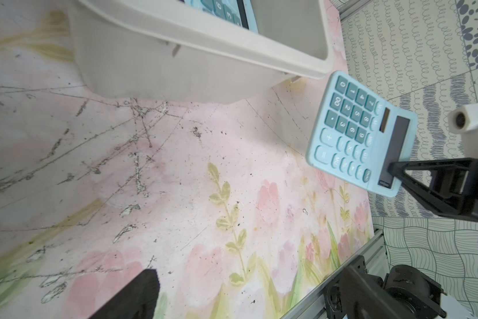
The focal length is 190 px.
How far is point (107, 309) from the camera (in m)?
0.07
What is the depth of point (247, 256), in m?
0.27
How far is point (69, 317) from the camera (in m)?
0.15
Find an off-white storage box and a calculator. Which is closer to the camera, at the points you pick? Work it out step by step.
Off-white storage box: pixel (190, 42), depth ~ 9.6 cm
Calculator: pixel (364, 130), depth ~ 25.2 cm
Compare the depths: 9.6 < 25.2
Answer: off-white storage box
